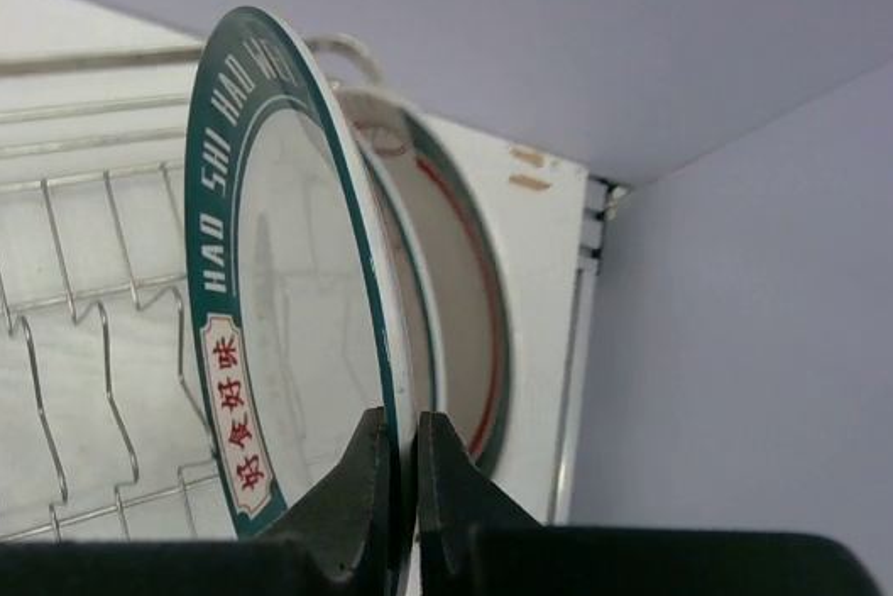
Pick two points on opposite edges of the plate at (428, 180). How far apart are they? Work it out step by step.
True size ≈ 12.8 cm
Edge pixels: (388, 92), (505, 428)
Size in the image = √((505 - 388)² + (428 - 92)²) = 356 px
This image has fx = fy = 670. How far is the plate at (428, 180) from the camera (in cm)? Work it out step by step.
Depth = focal length × true size / size in the image = 670 × 12.8 / 356 = 24.1 cm
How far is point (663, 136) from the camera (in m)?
0.428
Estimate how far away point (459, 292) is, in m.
0.234
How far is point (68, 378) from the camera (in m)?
0.347
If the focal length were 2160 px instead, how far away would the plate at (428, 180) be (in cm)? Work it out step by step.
Depth = focal length × true size / size in the image = 2160 × 12.8 / 356 = 77.7 cm
